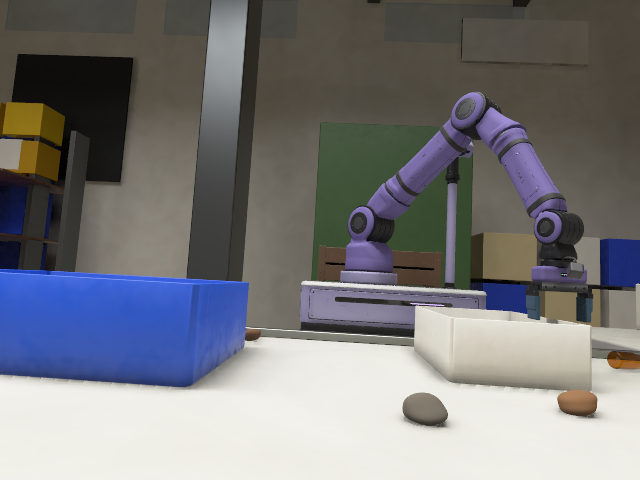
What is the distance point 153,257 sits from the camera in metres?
4.967

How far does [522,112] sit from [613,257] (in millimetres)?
2009

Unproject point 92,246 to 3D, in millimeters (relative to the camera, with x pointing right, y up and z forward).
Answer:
(-2783, -80, 5013)

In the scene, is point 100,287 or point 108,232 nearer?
point 100,287

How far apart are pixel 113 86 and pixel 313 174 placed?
2.757 meters

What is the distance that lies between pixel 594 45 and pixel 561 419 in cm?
594.6

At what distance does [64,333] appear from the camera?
2.103ft

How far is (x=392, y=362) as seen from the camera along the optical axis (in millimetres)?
925

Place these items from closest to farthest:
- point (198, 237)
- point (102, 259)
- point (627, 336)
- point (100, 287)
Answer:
point (100, 287), point (627, 336), point (198, 237), point (102, 259)

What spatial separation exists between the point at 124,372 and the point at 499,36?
5703 mm

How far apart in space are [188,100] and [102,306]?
5.040m

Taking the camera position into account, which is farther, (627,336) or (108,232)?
(108,232)

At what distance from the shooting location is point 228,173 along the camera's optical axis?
10.915 feet

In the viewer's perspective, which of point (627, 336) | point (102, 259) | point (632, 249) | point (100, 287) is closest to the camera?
point (100, 287)

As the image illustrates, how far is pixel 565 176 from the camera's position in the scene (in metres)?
4.852

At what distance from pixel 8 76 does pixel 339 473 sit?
675.4cm

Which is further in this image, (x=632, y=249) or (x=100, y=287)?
(x=632, y=249)

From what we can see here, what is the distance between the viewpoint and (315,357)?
0.932 metres

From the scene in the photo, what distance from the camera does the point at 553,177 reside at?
4857mm

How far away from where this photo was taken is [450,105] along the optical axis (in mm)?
4994

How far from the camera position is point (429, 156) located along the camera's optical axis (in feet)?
3.955

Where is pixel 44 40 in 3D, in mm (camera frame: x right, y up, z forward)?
(-3567, 2583, 5305)

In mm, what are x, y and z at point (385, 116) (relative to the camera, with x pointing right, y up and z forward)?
(802, 1511, 5015)
